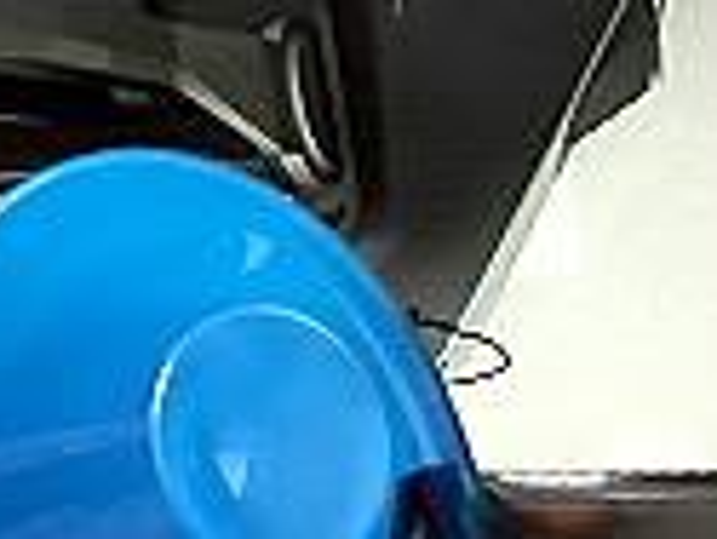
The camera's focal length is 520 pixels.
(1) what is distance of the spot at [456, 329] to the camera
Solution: 0.403 metres
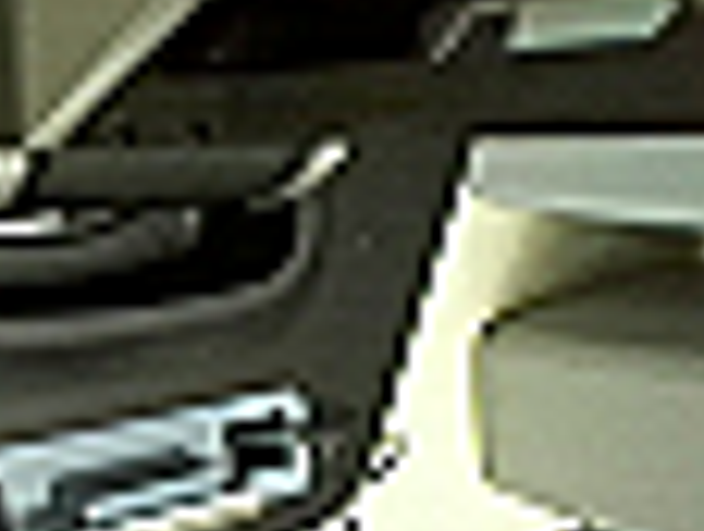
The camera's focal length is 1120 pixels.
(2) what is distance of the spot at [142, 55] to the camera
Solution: 0.352 metres
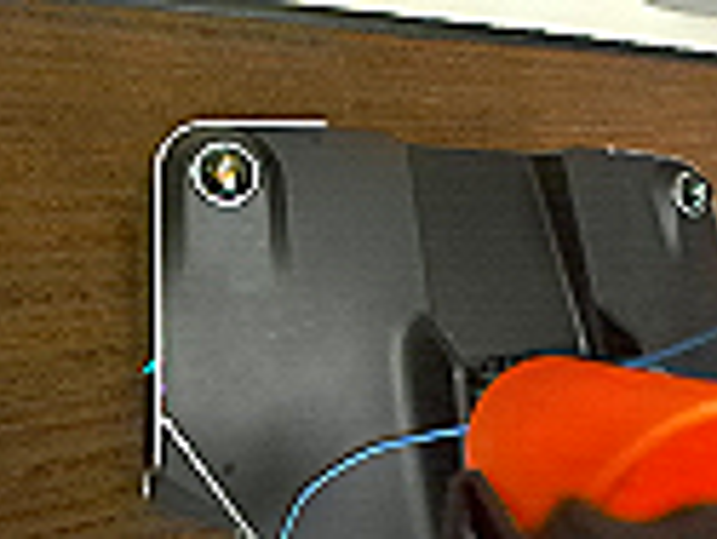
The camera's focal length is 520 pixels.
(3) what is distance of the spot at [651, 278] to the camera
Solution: 0.564 metres
